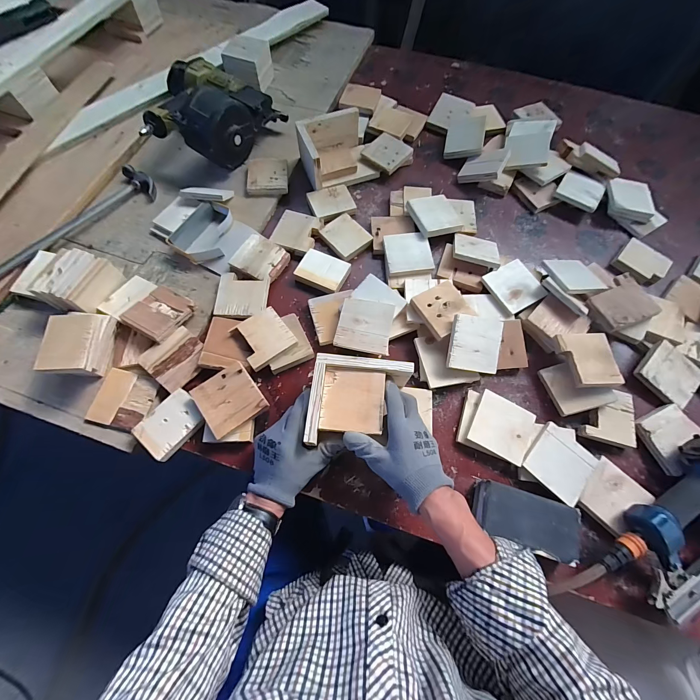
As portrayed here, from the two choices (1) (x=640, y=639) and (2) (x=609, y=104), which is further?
(2) (x=609, y=104)

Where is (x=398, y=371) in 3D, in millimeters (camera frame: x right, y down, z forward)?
(71, 31, 447)

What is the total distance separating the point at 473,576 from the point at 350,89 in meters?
0.994

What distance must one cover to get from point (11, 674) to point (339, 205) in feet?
4.762

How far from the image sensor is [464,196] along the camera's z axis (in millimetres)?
692

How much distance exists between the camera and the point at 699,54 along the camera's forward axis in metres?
1.190

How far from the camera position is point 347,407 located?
1.422 ft

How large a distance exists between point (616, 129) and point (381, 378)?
0.904 m

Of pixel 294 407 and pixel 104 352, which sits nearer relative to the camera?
pixel 294 407

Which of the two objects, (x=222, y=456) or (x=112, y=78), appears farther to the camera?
(x=112, y=78)

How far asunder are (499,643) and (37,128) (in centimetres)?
114.8

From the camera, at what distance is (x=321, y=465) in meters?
0.433

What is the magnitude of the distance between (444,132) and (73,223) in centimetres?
83.4

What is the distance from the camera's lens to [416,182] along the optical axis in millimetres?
700

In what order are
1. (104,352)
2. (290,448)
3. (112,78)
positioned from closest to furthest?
1. (290,448)
2. (104,352)
3. (112,78)

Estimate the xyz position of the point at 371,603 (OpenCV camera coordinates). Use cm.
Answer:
(2.3, 26.6, 32.3)

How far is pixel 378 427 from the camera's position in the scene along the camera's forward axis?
42.0cm

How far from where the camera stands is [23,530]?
35.34 inches

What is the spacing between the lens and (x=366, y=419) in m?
0.426

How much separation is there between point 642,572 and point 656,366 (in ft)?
1.066

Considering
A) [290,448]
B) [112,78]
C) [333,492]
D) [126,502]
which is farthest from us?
[126,502]

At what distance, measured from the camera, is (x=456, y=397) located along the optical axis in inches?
20.71

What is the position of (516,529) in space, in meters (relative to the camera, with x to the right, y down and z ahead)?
(0.231, 0.250, 0.427)
